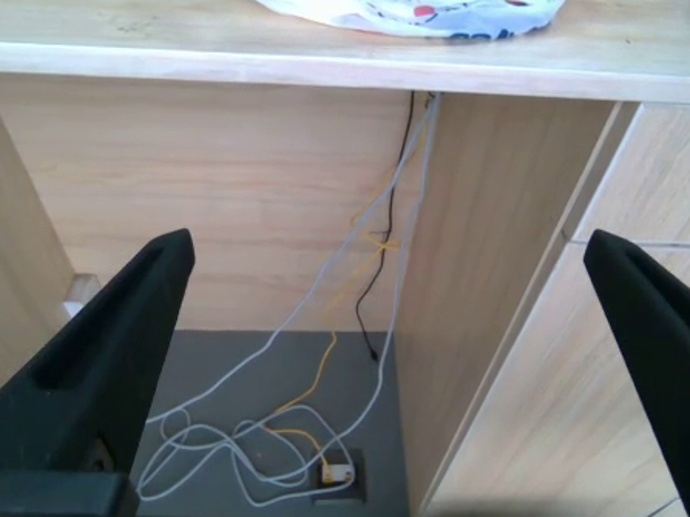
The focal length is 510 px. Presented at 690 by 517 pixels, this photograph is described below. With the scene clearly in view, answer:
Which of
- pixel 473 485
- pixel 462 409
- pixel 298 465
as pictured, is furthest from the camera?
pixel 298 465

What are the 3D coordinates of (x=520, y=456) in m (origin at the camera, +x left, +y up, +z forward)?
(-0.258, -0.290, 0.737)

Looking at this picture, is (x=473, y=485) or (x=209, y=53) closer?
(x=209, y=53)

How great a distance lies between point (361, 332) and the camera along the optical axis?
1.308 m

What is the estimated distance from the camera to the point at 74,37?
34.0cm

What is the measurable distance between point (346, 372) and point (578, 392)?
69.8cm

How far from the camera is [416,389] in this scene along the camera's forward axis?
3.321ft

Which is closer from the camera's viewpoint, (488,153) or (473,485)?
(488,153)

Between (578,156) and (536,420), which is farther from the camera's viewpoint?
(536,420)

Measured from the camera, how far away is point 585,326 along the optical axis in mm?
518

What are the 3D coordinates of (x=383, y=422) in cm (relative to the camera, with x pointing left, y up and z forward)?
(-8.9, -38.0, 117.5)

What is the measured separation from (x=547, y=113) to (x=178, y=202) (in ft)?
2.476

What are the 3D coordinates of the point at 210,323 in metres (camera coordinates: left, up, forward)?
(0.343, -0.166, 1.306)

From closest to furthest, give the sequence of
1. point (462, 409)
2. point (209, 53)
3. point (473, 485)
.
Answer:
point (209, 53)
point (462, 409)
point (473, 485)

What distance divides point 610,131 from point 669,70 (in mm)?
54

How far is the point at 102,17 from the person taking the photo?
357mm

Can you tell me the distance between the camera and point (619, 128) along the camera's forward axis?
376 mm

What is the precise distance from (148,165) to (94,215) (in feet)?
0.622

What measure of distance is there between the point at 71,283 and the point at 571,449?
1040 millimetres

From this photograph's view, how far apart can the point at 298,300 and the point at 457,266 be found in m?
0.574

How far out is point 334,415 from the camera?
1.176 meters

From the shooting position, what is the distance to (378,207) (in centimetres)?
101.5

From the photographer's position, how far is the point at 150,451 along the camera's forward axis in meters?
1.125
